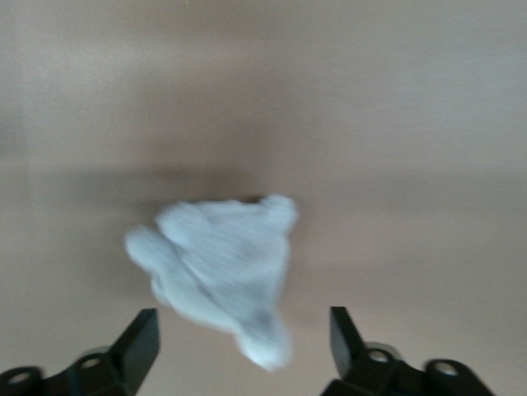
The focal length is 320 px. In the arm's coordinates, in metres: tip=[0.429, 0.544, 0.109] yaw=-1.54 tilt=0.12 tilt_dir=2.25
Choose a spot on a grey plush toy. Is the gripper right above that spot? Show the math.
Grey plush toy: pixel (215, 260)
Going straight down, the gripper lands at: (258, 261)
Error right in the image ≈ -0.031 m
Error up in the image ≈ 0.004 m
Image right, in the arm's axes = (cos(yaw), sin(yaw)) = (cos(-1.54), sin(-1.54)) = (0.031, -1.000)
Image up, in the arm's axes = (-sin(yaw), cos(yaw)) = (1.000, 0.031)
Move = error right × image right + error up × image up = -0.031 × (0.031, -1.000) + 0.004 × (1.000, 0.031) = (0.003, 0.031) m
New position = tip + move = (0.429, 0.544) + (0.003, 0.031) = (0.432, 0.575) m
Length of the move = √(0.003² + 0.031²) = 0.031 m
Lined up (within 0.02 m)? 0.031 ≥ 0.02, so no
